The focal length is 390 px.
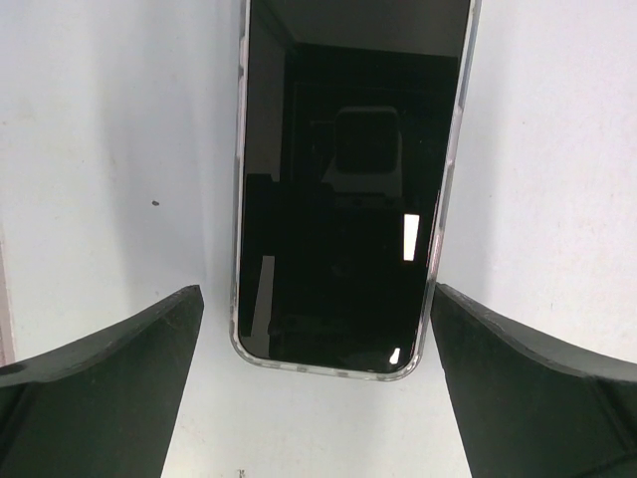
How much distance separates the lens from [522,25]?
12.7 centimetres

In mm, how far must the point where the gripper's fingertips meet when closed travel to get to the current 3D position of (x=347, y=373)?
35

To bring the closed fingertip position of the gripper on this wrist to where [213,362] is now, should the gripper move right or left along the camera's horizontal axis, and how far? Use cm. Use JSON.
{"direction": "left", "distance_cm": 4.4}

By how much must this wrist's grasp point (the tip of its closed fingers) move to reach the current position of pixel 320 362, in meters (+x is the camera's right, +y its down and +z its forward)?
(0.001, 0.029, 0.000)

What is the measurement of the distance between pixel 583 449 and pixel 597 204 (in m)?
0.104

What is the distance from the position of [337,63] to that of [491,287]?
0.323 ft

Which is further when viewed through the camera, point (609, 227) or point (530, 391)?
point (609, 227)

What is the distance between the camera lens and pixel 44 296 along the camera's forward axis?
16.4 centimetres

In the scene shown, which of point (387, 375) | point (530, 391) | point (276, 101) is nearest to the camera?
point (530, 391)

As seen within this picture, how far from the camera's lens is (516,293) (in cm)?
14.8

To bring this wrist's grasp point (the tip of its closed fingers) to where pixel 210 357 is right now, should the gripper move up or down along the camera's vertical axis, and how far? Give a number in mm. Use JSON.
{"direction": "down", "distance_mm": 31}

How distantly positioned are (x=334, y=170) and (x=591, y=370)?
91 mm

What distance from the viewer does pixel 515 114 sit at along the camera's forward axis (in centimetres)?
13.4

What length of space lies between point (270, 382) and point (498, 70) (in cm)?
14.8

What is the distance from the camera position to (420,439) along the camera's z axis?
6.54 inches

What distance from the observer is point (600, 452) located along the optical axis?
62 mm

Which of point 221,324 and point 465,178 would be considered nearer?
point 465,178

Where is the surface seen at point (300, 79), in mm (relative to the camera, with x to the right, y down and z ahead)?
(-7, -53, 126)

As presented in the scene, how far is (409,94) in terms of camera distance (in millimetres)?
125

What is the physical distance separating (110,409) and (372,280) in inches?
3.48

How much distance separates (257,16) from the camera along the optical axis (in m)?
0.123

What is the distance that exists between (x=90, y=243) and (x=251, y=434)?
107mm

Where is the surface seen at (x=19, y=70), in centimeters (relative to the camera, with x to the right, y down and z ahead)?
(-11.2, -6.4, 14.3)

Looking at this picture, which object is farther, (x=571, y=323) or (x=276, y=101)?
(x=571, y=323)

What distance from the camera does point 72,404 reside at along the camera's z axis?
0.072 meters

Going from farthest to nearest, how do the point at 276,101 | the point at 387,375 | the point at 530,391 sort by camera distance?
the point at 387,375, the point at 276,101, the point at 530,391

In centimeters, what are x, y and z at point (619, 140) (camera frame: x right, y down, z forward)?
(10.3, -3.5, 13.3)
